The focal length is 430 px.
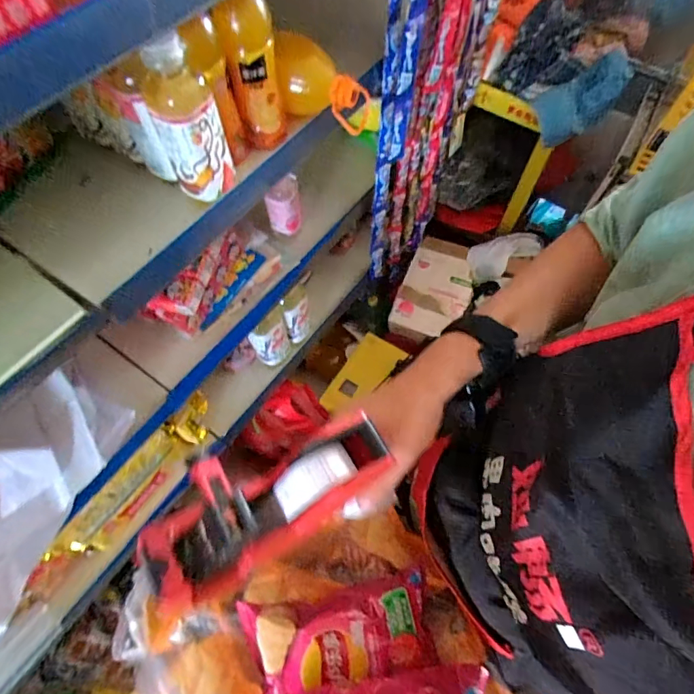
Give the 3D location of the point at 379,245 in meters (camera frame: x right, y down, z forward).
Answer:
(0.078, -0.245, 1.038)

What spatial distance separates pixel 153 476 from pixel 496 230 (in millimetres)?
1099

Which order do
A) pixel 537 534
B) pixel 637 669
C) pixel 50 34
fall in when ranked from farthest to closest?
1. pixel 50 34
2. pixel 537 534
3. pixel 637 669

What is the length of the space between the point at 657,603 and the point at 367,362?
3.142ft

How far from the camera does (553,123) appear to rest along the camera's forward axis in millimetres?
972

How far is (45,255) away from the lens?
22.52 inches

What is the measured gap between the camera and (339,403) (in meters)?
1.08

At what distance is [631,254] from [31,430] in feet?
2.50

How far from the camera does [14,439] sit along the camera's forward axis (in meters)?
0.63

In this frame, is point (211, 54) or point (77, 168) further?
point (77, 168)

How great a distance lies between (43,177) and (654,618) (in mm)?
730

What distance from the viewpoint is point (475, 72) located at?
2.531 feet

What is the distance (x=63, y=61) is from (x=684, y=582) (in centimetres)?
51.0

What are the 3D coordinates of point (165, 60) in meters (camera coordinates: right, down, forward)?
(-0.172, -0.272, 0.409)

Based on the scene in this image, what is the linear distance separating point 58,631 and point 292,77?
39.30 inches

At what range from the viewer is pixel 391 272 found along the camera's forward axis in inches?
49.28

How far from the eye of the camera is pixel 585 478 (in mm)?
238

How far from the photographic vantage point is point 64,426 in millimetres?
631

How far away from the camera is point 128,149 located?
0.55 meters

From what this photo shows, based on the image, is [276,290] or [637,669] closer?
[637,669]

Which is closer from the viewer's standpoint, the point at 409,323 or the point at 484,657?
the point at 484,657

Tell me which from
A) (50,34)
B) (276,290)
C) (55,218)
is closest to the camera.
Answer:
(50,34)

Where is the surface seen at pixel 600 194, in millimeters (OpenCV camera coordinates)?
(629, -378, 1068)
